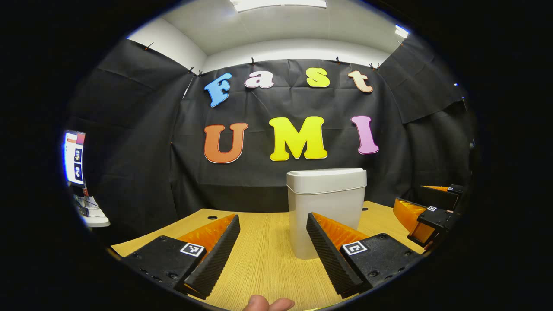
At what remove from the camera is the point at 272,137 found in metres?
0.79

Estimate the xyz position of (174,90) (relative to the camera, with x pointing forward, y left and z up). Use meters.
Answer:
(0.686, 0.716, 0.551)

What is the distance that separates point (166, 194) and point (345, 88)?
1.45 m

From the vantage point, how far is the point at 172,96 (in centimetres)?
68.2

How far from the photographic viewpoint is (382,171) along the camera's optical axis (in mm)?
690

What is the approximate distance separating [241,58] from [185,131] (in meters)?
0.93

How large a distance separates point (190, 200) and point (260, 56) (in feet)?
4.74

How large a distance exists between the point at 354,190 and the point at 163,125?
100.9 centimetres

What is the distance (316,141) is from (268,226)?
22.72 inches

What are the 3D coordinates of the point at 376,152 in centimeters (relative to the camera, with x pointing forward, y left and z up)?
(71.5, -66.7, 4.4)

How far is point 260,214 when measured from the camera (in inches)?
26.20

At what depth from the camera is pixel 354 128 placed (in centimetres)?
74.7

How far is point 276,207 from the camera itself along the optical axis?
749 mm

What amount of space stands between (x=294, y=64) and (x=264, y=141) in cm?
74.7

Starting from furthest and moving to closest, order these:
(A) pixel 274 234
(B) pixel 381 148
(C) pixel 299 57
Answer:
(C) pixel 299 57
(B) pixel 381 148
(A) pixel 274 234

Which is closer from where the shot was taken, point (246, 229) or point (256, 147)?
point (246, 229)

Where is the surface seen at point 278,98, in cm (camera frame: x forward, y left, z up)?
(81.6, -2.9, 44.0)

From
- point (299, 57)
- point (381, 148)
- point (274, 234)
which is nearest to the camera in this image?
point (274, 234)

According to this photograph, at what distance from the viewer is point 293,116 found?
31.39 inches

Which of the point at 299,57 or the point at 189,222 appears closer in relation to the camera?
the point at 189,222

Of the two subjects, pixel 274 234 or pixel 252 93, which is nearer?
pixel 274 234

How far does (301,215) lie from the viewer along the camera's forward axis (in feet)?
0.86

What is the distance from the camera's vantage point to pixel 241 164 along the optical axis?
30.40 inches
